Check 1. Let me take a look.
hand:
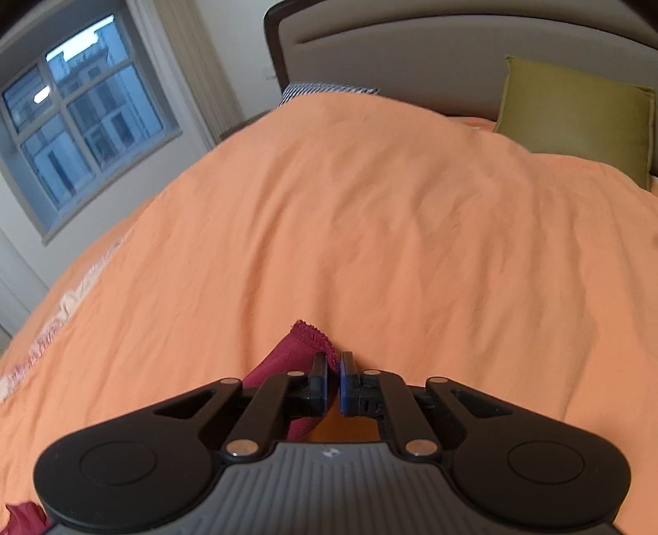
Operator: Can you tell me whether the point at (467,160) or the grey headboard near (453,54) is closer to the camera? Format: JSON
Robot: {"estimate": "point at (467,160)"}
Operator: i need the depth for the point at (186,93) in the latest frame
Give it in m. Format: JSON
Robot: {"estimate_m": 1.767}
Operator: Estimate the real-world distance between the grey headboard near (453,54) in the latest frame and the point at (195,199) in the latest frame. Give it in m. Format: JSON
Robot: {"estimate_m": 0.758}
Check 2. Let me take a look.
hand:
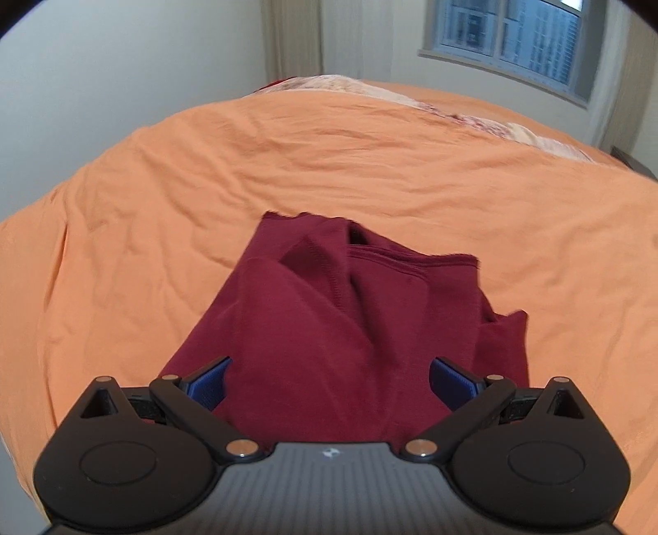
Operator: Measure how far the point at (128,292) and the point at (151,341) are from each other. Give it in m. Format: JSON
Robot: {"estimate_m": 0.081}
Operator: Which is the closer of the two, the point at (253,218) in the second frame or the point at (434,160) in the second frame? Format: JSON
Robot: {"estimate": "point at (253,218) in the second frame"}
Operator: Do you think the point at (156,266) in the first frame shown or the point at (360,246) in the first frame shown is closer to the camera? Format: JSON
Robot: {"estimate": "point at (360,246) in the first frame shown"}
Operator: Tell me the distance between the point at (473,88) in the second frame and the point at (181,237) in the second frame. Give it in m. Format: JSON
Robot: {"estimate_m": 2.426}
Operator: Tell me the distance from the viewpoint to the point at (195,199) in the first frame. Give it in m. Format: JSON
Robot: {"estimate_m": 0.439}
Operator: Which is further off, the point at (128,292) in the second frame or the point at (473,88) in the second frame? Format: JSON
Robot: {"estimate": "point at (473,88) in the second frame"}
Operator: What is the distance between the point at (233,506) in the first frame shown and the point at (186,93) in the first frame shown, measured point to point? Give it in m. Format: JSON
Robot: {"estimate_m": 2.522}
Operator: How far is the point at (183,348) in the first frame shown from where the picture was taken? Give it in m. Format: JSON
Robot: {"estimate_m": 0.281}
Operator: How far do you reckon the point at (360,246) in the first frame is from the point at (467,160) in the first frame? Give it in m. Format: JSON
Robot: {"estimate_m": 0.165}
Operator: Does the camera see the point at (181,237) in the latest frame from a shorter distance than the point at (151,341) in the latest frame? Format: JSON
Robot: {"estimate": false}
